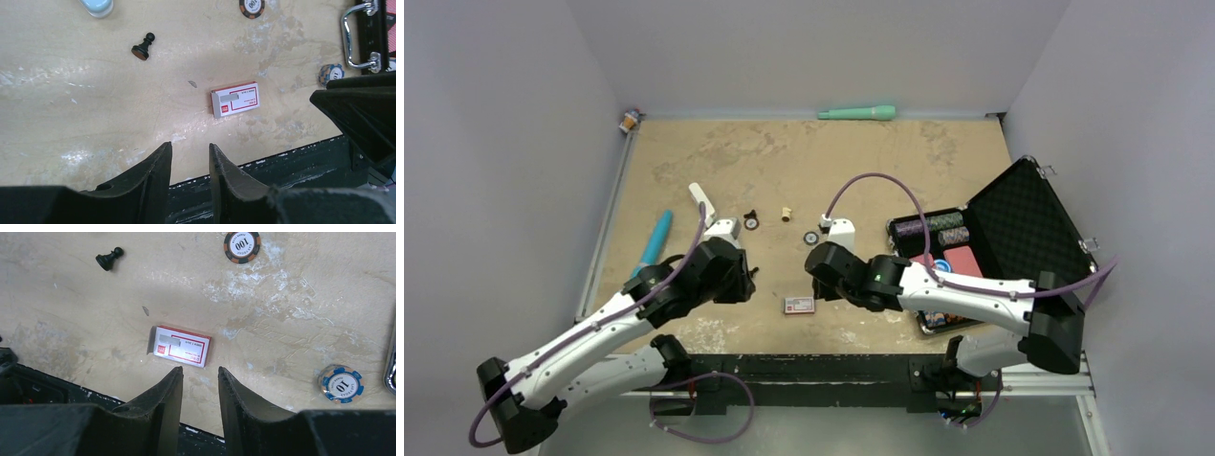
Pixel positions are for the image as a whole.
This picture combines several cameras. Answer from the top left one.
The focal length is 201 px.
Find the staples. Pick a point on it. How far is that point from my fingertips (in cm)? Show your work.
Where the fingertips would meet: pixel (190, 147), depth ≈ 14.8 cm
Staples: pixel (229, 97), depth ≈ 28.1 cm
Ahead = object depth - fingertip depth = 28.1 - 14.8 = 13.3 cm
Right of the fingertips ≈ 4.7 cm
Down from the fingertips ≈ -4.7 cm
Total distance = √(ahead² + right² + down²) = √(13.3² + 4.7² + (-4.7)²) = 14.9 cm
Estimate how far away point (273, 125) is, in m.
0.332
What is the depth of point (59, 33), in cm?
21.8
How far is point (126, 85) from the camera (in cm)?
25.0
